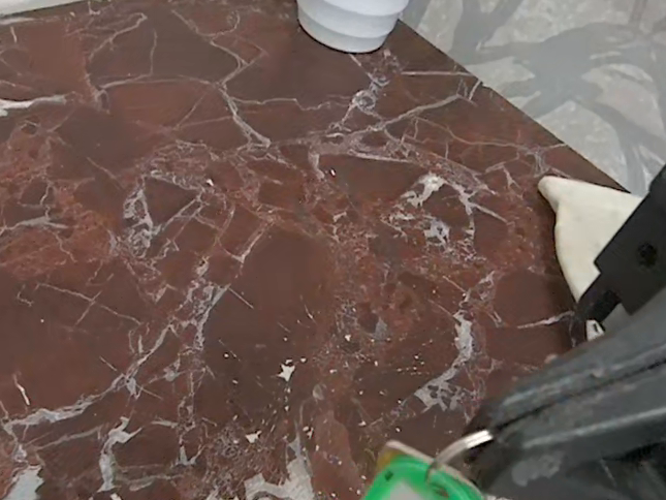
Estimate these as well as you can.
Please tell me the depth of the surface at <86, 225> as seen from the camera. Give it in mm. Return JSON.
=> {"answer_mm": 461}
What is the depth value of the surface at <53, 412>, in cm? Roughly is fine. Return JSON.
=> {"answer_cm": 36}
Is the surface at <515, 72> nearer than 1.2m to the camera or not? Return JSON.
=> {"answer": true}
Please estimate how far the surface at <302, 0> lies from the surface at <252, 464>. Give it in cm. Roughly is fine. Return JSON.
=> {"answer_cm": 46}
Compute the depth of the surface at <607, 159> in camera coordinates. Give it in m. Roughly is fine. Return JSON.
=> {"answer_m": 0.71}
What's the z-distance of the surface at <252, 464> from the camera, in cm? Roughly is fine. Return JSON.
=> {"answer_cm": 37}
